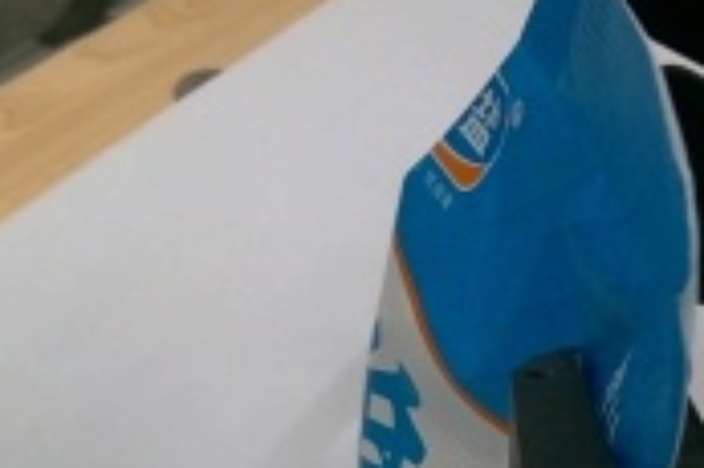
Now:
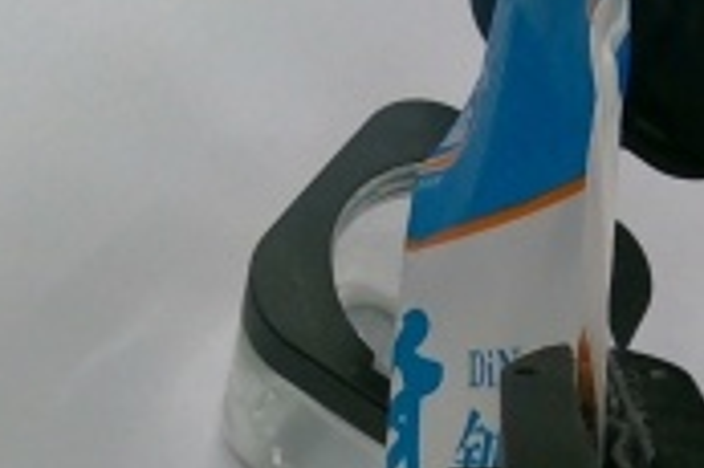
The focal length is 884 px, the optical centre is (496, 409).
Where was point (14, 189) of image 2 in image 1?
[295, 335]
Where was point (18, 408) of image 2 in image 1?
[305, 462]
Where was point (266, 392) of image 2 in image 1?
[465, 432]
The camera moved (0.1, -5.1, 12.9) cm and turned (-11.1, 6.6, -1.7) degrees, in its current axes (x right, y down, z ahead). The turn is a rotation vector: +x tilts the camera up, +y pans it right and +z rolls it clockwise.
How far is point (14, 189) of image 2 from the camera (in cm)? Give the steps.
In image 1: (295, 335)
Lens distortion: small
Without the rotation = (295, 335) rotated by (11.1, -6.6, 1.7) degrees = (180, 143)
Disparity in x = 180 - 14 = 166 px
Pixels from centre = 180 - 496 = -316 px
Depth = (focal length * move right - pixels from centre * move ahead) / disparity = (884 * 0.1 - (-316) * 12.9) / 166 = (88.4 - (-4076.4)) / 166 = 4164.8 / 166 = 25.1 cm
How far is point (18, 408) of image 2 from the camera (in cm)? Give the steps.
In image 1: (305, 462)
Lens distortion: small
Without the rotation = (305, 462) rotated by (11.1, -6.6, 1.7) degrees = (194, 281)
Disparity in x = 194 - 18 = 176 px
Pixels from centre = 194 - 496 = -302 px
Depth = (focal length * move right - pixels from centre * move ahead) / disparity = (884 * 0.1 - (-302) * 12.9) / 176 = (88.4 - (-3895.8)) / 176 = 3984.2 / 176 = 22.6 cm
